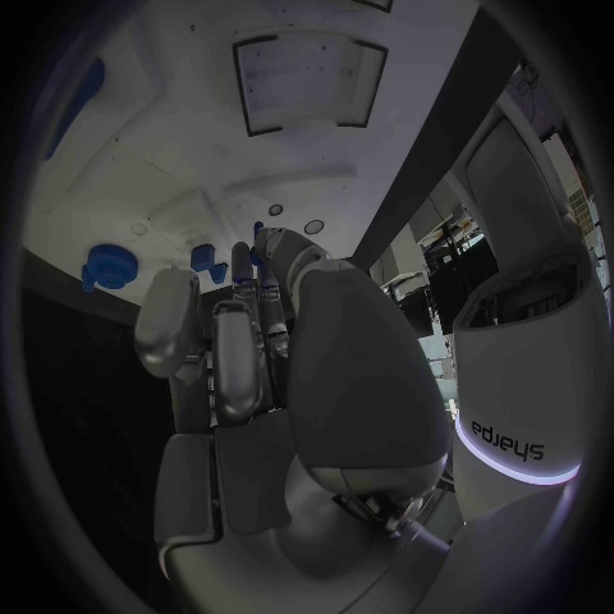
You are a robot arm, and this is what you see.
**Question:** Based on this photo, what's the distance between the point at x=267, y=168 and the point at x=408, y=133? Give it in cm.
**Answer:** 11.7

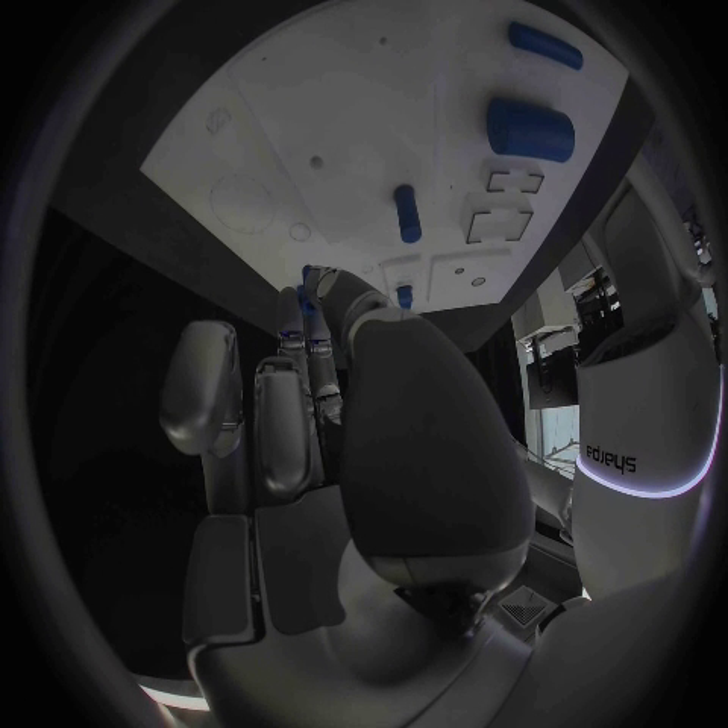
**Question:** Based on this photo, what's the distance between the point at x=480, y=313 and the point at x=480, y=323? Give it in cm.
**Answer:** 7.8

